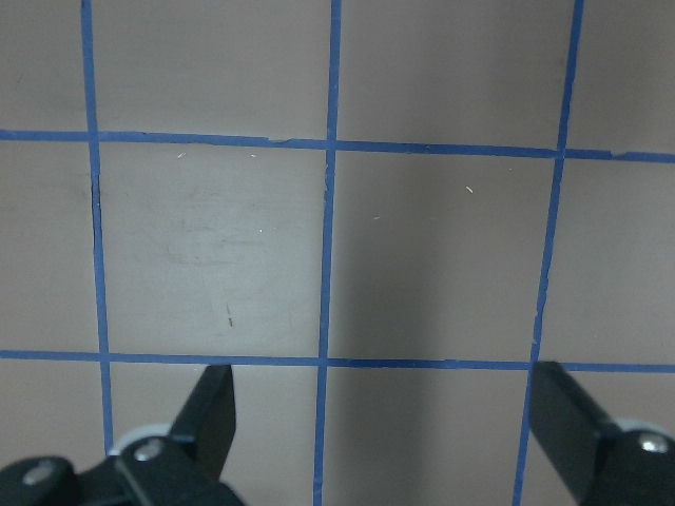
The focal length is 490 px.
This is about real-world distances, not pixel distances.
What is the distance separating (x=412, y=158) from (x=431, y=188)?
1.46 inches

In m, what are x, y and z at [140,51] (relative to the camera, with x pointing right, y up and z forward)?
(-0.198, 0.203, 0.486)

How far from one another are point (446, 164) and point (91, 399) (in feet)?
1.52

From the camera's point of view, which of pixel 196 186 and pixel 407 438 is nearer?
pixel 196 186

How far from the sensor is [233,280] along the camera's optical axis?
20.71 inches

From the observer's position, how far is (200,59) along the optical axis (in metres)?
0.49

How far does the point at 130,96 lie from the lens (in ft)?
1.61

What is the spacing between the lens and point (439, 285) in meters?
0.53

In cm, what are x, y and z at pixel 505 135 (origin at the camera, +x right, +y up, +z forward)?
(17.4, 12.6, 51.4)

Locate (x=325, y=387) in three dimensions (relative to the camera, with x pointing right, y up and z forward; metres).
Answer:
(-0.017, -0.148, 0.548)

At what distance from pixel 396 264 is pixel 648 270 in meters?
0.28

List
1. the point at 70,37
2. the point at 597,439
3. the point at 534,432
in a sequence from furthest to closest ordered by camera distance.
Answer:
the point at 70,37
the point at 534,432
the point at 597,439

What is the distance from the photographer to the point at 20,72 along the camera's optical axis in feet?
1.58

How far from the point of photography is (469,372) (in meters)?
0.55

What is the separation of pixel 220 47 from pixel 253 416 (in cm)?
39.5

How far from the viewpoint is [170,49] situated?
487 millimetres

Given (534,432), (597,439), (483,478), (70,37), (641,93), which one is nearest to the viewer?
(597,439)

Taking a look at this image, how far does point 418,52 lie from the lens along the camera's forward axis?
498 millimetres

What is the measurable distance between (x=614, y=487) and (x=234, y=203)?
460mm

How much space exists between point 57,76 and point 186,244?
8.14 inches

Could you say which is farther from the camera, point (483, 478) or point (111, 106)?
point (483, 478)

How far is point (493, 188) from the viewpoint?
52.1 cm

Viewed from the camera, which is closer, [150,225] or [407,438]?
[150,225]
